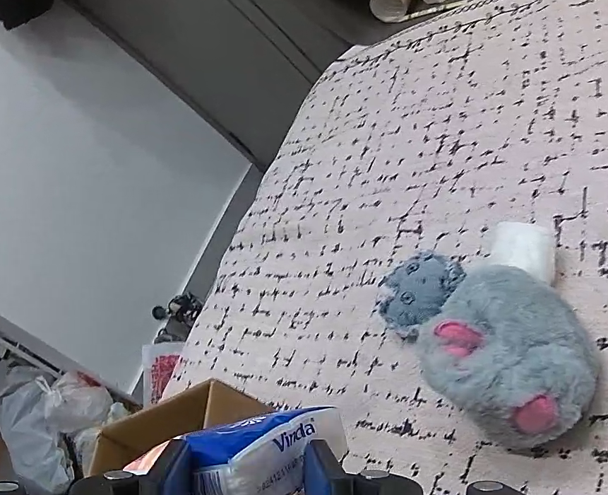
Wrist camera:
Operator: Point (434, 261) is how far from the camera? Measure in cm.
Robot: 35.5 centimetres
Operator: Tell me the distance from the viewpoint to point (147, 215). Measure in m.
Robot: 1.544 metres
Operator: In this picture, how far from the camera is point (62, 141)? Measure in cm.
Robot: 138.4 centimetres
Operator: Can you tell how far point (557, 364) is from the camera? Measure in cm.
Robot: 19.9 centimetres
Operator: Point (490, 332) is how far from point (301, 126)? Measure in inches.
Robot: 19.8 inches
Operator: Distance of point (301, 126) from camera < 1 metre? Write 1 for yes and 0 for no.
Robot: 1
